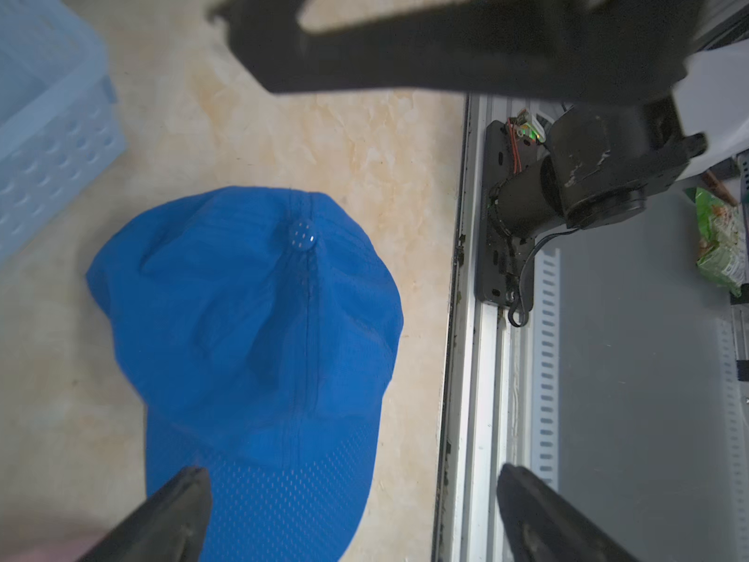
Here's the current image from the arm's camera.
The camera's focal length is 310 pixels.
- Using clock directions with 12 straight ahead, is the blue cap at (245, 291) nearer 9 o'clock or 3 o'clock for someone in front of the camera facing it?
= 3 o'clock
- Suppose the light blue basket at (4, 133) gets nudged to the left in the picture; would it end up more centred?
= no
